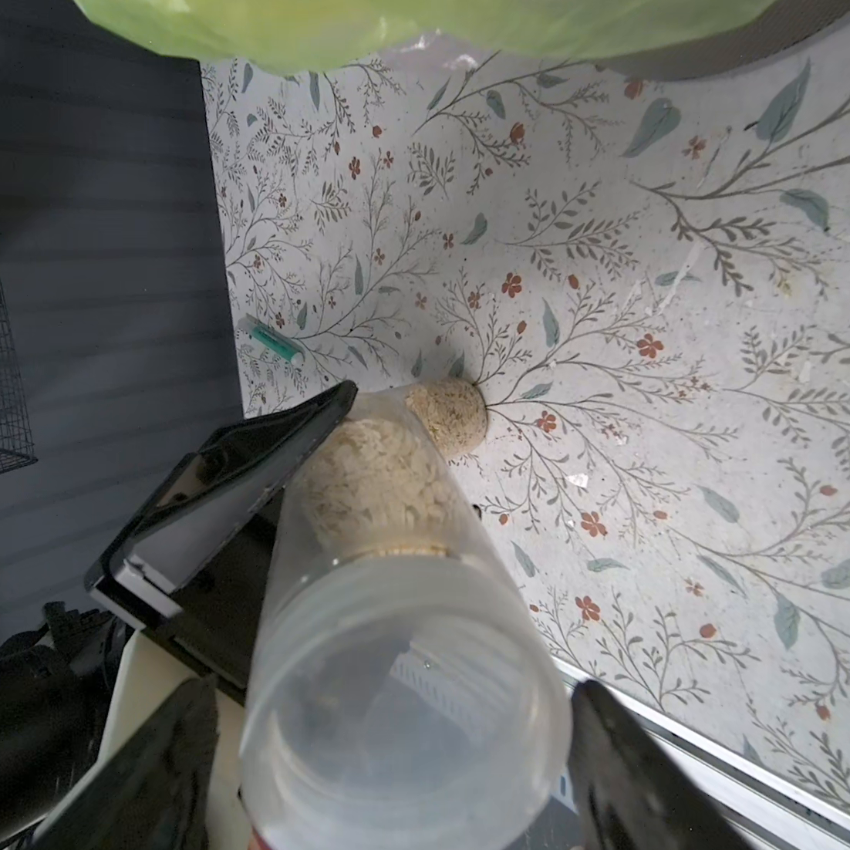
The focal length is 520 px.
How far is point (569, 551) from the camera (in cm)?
38.7
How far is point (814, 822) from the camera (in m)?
0.298
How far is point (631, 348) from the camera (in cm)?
32.3
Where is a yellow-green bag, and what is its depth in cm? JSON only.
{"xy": [303, 15], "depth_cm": 9.2}
